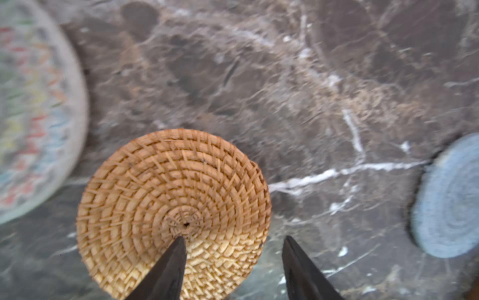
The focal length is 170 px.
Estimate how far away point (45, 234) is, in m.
0.087
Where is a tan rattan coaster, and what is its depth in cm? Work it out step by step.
Position in the image: (178, 183)
Edges: (78, 214), (270, 214)
Size in the image = 270 - 78 = 192 px
Physical size ≈ 10.2 cm
Depth = focal length · physical size / size in the image = 170 · 10.2 / 192 = 9.0 cm
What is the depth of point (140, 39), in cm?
8.2
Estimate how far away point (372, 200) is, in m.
0.131
